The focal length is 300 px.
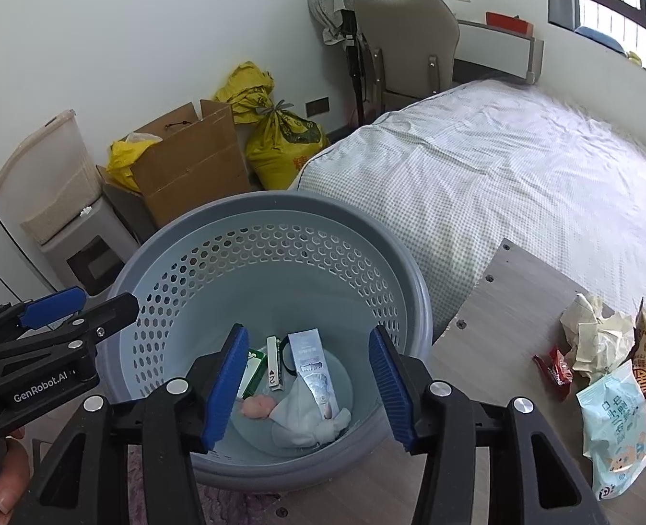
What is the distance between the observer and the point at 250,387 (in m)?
0.381

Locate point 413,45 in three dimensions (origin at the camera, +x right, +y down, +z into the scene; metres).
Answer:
(0.367, -0.844, 0.882)

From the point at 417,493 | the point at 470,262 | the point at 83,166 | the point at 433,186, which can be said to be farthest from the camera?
the point at 83,166

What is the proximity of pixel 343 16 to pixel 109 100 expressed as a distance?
1038 mm

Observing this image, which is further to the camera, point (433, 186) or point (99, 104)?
point (99, 104)

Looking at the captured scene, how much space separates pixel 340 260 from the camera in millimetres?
304

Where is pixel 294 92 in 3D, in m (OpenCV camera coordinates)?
(-0.138, -0.860, 1.312)

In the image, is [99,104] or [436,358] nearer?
[436,358]

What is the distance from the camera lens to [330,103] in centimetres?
150.8

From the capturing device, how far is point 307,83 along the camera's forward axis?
1327mm

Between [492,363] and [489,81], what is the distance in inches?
49.67

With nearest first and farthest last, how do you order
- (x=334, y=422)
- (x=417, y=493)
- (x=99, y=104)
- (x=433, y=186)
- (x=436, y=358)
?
(x=417, y=493), (x=436, y=358), (x=334, y=422), (x=433, y=186), (x=99, y=104)

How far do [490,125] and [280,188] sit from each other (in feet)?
2.956

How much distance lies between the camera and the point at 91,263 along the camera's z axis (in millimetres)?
961

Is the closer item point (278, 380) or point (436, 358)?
point (436, 358)

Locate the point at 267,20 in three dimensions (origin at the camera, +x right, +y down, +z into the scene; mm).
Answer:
(-234, -1090, 979)

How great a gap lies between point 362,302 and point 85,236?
0.830m

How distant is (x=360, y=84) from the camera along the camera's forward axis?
4.190 ft

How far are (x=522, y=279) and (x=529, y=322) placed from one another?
0.045 meters

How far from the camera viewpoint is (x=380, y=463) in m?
0.147

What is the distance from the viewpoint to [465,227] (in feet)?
1.297

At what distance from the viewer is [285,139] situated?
1184 mm

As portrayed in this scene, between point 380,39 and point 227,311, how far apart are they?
122.6 cm
